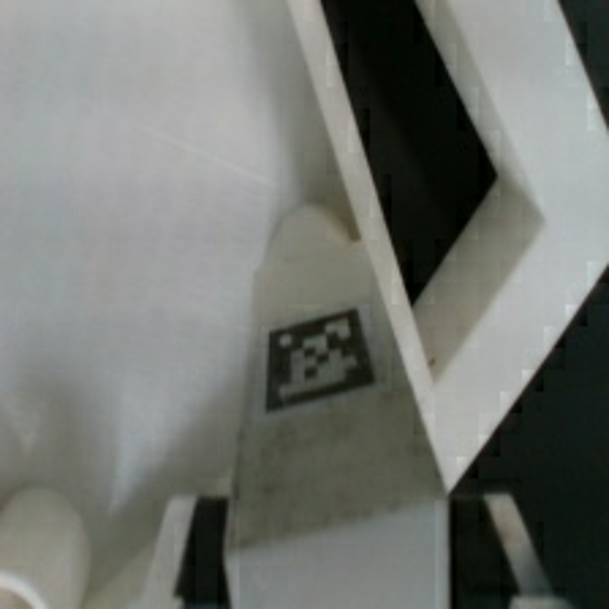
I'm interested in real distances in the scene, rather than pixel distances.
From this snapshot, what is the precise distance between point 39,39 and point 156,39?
0.04 metres

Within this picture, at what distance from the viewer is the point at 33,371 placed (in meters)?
0.13

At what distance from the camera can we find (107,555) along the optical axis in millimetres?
145

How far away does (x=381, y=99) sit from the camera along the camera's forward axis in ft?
0.44

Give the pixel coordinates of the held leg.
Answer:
(327, 409)

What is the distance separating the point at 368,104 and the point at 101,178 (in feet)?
0.26

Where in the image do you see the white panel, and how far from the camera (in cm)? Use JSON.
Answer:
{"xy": [137, 246], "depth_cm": 12.4}

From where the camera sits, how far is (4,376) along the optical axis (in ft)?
0.42

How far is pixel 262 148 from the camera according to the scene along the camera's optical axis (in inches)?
4.71

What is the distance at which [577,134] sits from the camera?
0.375 feet

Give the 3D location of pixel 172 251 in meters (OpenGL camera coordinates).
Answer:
(-0.040, 0.008, -0.125)

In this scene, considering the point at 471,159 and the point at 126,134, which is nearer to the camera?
the point at 126,134

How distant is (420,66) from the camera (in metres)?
0.13

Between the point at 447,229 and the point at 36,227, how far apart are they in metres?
0.12

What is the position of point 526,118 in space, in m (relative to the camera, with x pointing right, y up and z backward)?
(0.057, 0.027, -0.113)

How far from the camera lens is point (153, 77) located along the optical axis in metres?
0.12

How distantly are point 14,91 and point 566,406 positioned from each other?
0.19 metres
